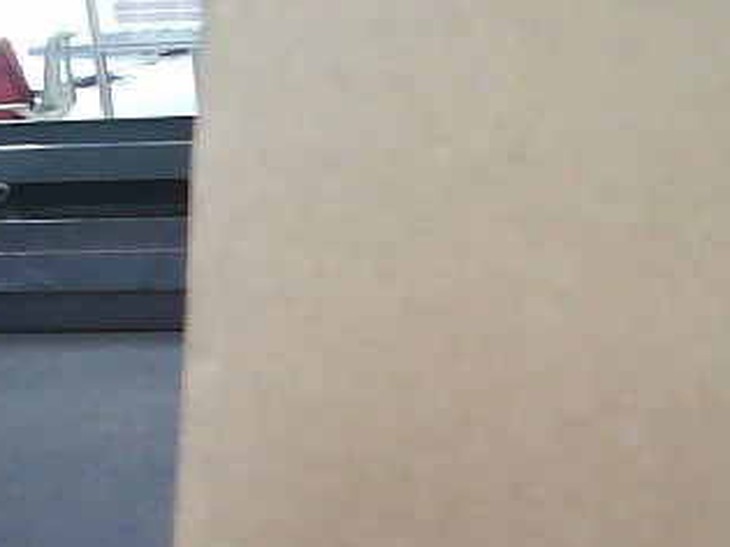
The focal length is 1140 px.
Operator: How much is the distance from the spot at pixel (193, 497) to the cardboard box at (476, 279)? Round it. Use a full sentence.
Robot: The distance of the spot at pixel (193, 497) from the cardboard box at (476, 279) is about 3 cm.
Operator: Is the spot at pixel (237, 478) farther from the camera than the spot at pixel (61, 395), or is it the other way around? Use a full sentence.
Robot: Checking the spot at pixel (237, 478) against the spot at pixel (61, 395), the farther from the camera turns out to be the spot at pixel (61, 395).
